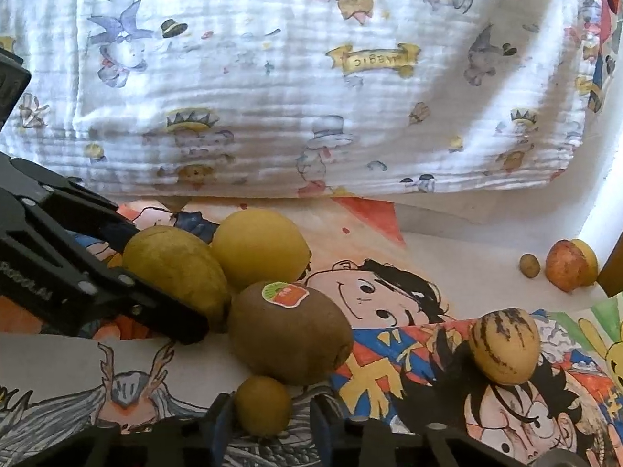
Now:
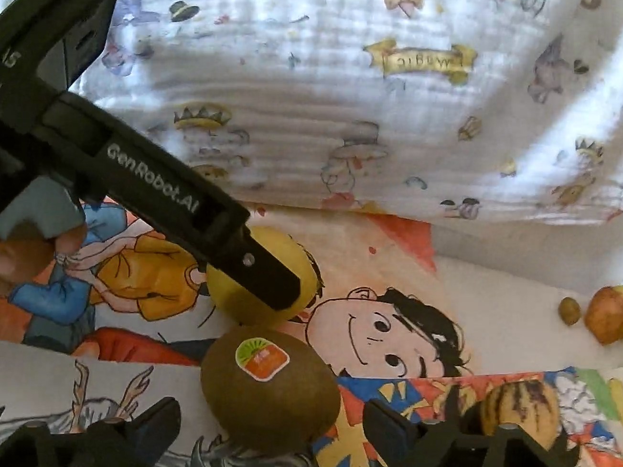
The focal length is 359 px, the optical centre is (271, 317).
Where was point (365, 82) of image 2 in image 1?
[328, 82]
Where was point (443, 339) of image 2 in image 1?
[422, 295]
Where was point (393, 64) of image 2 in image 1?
[351, 64]
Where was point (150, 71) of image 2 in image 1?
[143, 82]
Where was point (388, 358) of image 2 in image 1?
[379, 312]
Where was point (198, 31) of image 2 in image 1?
[187, 46]
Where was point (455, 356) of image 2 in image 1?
[435, 307]
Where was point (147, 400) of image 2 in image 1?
[175, 368]
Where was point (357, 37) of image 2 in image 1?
[320, 45]
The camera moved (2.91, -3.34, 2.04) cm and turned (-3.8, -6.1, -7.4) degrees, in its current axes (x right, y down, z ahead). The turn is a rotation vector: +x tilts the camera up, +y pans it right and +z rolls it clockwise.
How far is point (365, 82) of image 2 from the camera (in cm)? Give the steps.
Same point in image 1: (328, 82)
Lens distortion: too large to triangulate
Depth by eye ~ 17.6 cm
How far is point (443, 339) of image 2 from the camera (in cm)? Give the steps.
Same point in image 1: (422, 295)
Lens distortion: too large to triangulate
Depth by eye ~ 23.7 cm
